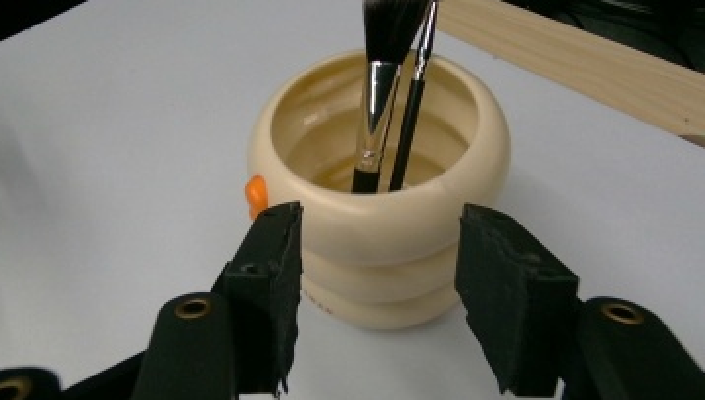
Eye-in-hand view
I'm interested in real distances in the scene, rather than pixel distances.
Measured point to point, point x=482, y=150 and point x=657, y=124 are 22.7 cm apart.
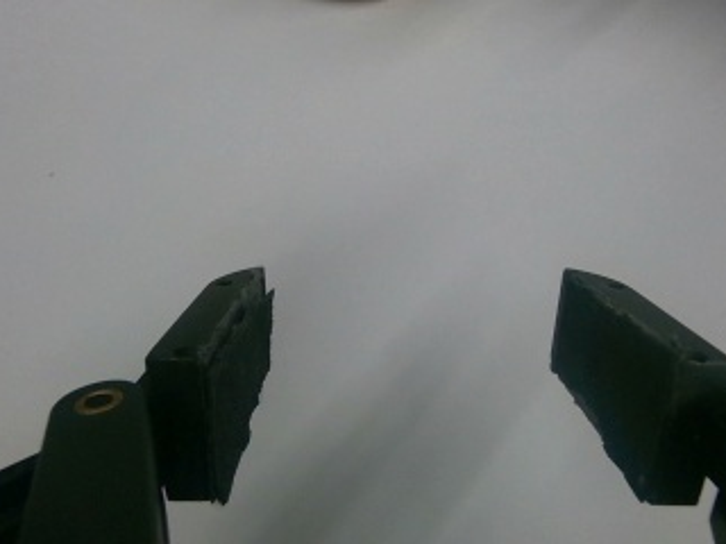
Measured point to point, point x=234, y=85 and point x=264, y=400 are 15.6 cm apart.
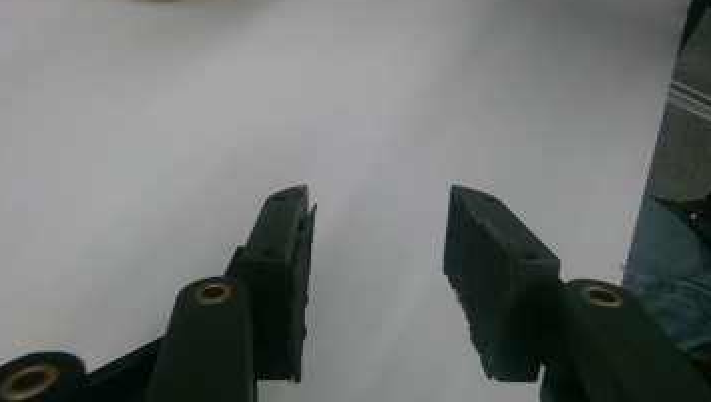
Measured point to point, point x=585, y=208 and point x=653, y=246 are 14.8 cm apart.
